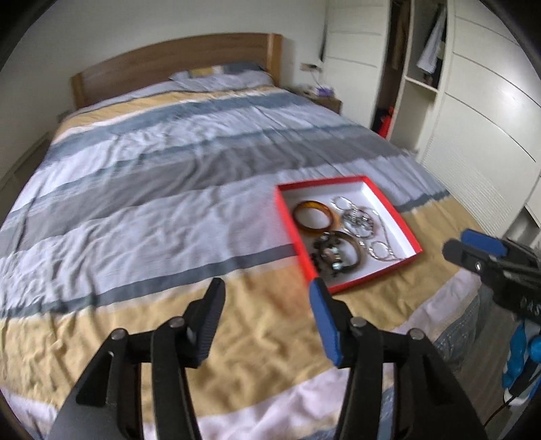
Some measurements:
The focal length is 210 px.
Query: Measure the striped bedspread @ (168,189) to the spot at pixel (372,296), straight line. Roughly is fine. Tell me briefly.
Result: Best guess: 427 millimeters.
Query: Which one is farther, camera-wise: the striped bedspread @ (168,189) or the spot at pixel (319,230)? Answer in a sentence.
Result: I think the striped bedspread @ (168,189).
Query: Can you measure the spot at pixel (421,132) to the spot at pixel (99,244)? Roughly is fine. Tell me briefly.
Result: Just about 2181 millimeters.
